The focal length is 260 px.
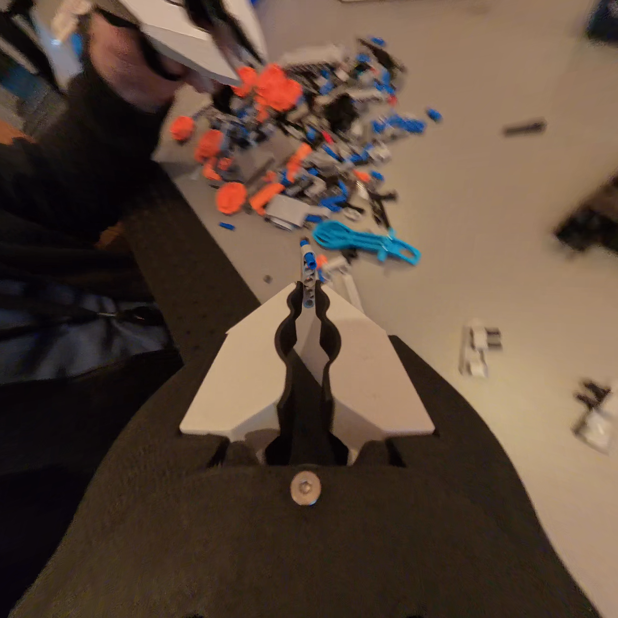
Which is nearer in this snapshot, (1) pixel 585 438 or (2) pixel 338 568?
(2) pixel 338 568

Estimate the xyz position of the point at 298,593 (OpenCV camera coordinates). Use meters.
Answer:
(-0.002, 0.042, 0.038)

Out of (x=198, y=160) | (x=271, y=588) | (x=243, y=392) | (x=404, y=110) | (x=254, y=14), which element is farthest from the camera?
(x=254, y=14)

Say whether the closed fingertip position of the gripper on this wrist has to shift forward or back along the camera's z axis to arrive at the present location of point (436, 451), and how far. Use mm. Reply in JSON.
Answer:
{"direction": "back", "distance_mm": 93}

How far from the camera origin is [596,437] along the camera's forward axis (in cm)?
13.9

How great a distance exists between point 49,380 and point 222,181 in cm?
27.0

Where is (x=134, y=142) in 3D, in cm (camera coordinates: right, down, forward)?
(-21.9, -20.9, 32.5)

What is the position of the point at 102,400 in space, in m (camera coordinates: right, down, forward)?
(-0.173, 0.077, 0.218)

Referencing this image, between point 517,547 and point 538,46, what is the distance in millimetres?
343

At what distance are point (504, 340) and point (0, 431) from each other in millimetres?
342

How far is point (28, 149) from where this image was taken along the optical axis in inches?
12.69

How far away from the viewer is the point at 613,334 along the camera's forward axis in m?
0.152

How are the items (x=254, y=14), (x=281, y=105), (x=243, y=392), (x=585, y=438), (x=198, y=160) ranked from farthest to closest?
(x=254, y=14), (x=198, y=160), (x=281, y=105), (x=585, y=438), (x=243, y=392)

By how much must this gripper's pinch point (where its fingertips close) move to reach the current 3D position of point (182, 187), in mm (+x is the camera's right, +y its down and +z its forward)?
(-182, -159, 218)

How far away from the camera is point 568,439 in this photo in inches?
5.85

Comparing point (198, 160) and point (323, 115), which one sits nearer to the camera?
point (323, 115)

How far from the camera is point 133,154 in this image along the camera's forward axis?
340 millimetres

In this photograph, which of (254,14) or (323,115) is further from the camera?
(254,14)

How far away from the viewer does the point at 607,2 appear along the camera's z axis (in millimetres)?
177

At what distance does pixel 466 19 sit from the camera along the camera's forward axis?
248mm

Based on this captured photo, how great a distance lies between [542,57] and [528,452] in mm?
299

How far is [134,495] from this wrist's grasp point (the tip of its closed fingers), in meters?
0.119

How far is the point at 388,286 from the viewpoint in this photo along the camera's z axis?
21.4cm

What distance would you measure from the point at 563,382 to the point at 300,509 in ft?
0.620

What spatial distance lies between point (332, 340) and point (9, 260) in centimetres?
33.8

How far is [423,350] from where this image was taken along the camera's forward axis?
0.192 m

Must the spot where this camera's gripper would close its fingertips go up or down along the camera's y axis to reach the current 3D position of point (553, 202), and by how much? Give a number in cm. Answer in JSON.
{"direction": "up", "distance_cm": 6.0}
